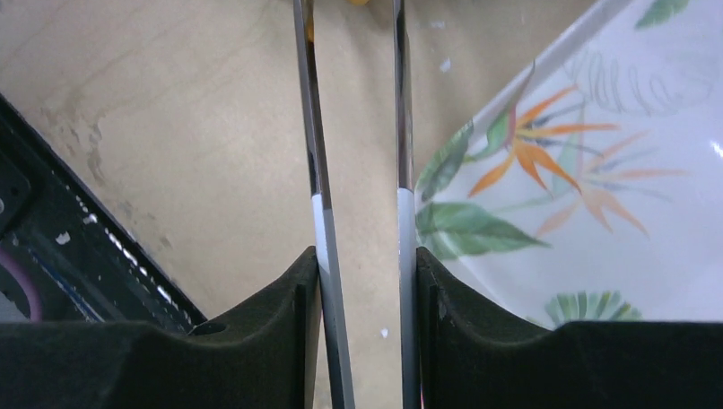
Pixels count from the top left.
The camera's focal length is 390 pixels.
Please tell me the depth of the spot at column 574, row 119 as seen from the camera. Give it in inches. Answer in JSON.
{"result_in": 7.7}
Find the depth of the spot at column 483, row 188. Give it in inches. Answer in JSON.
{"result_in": 8.4}
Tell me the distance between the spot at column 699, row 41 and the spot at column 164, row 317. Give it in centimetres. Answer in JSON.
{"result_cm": 35.4}
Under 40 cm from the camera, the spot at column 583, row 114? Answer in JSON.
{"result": true}
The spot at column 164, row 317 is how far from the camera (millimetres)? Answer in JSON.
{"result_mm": 279}
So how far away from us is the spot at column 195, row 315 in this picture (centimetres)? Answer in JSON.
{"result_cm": 27.7}
